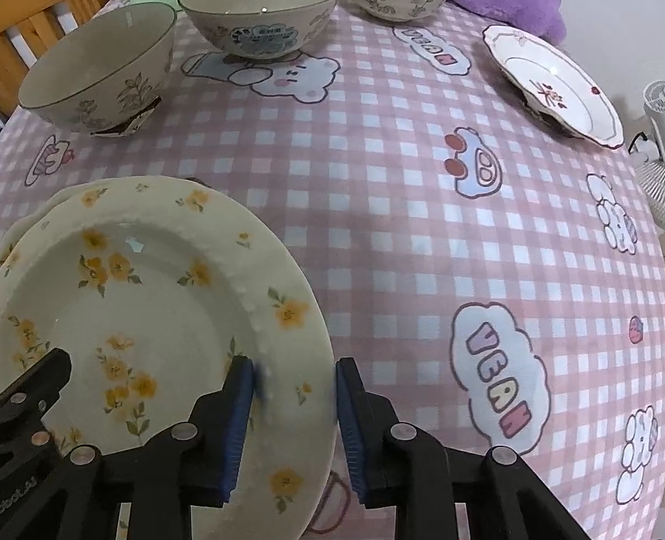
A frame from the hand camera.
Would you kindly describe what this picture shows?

A black gripper closes on the edge of a cream plate with yellow flowers, on a pink and white checked tablecloth with cartoon prints, with bowls and a smaller plate set further back.

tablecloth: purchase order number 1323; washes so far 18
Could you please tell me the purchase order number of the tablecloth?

The tablecloth's purchase order number is 1323.

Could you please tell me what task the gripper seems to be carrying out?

Gripping the rim of a plate

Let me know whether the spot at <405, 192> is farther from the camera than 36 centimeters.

No.

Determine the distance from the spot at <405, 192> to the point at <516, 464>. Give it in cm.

16.9 centimeters.

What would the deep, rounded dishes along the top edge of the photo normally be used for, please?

Holding food such as soup or rice

